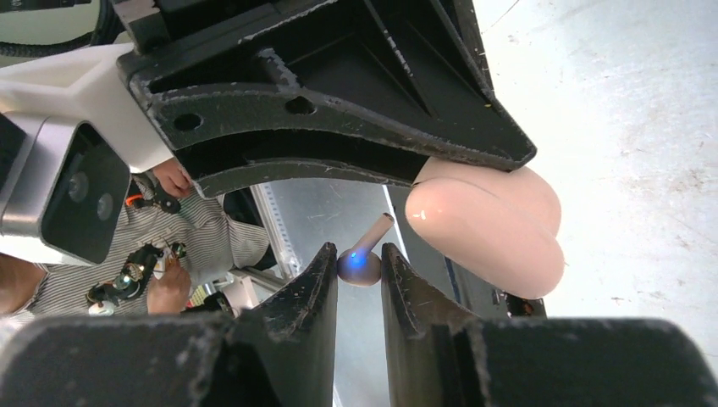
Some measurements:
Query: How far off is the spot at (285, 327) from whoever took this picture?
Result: Approx. 2.7 inches
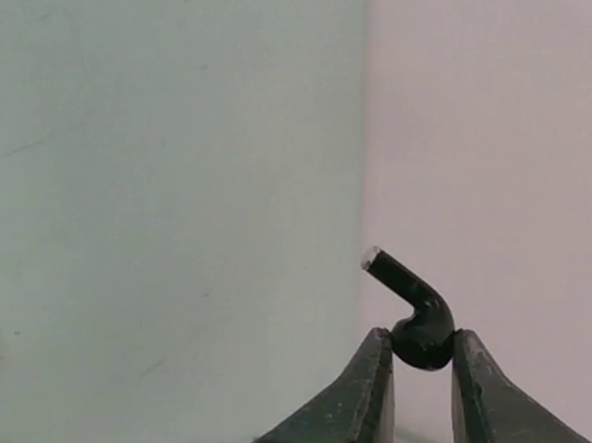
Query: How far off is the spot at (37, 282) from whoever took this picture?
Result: Approx. 16.8 inches
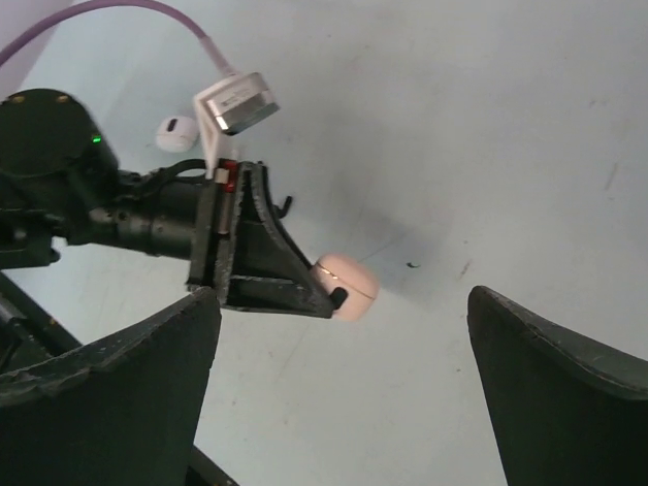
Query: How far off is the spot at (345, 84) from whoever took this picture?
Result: Approx. 19.2 inches
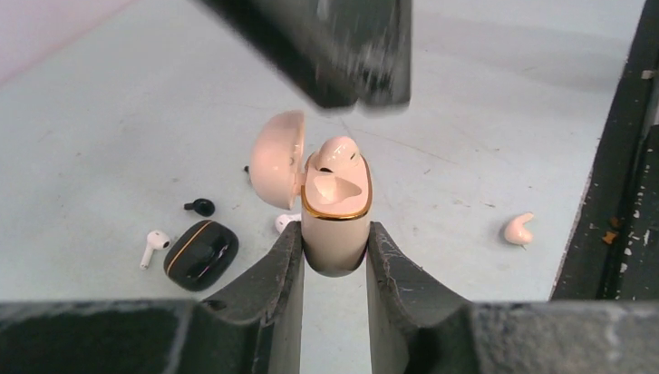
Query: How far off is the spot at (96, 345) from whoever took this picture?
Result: Approx. 1.3 inches
